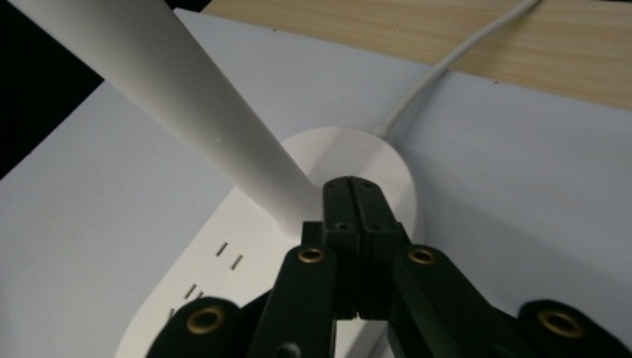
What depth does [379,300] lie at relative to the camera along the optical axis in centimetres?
7.7

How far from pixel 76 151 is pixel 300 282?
14.91 inches

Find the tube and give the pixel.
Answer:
(170, 82)

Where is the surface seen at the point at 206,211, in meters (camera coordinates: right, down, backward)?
(-0.074, 0.022, -0.221)

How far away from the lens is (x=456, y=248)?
14.7 centimetres

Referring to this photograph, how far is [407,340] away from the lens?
0.217ft

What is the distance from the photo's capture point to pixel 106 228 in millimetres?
255

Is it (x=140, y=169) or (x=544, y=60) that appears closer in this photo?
(x=544, y=60)

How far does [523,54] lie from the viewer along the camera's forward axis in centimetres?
20.4

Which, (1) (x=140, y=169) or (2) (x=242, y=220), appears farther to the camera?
(1) (x=140, y=169)

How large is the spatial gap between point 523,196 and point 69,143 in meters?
0.425

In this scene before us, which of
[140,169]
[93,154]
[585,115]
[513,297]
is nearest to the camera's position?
[513,297]

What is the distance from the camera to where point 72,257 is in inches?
10.04

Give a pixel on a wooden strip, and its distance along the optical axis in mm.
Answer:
[523,51], 205 mm

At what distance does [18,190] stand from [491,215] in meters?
0.451

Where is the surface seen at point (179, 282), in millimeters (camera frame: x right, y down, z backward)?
(-68, 52, -161)

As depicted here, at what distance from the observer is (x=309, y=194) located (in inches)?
5.24

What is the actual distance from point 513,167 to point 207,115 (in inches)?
5.59

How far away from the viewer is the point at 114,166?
0.968 feet
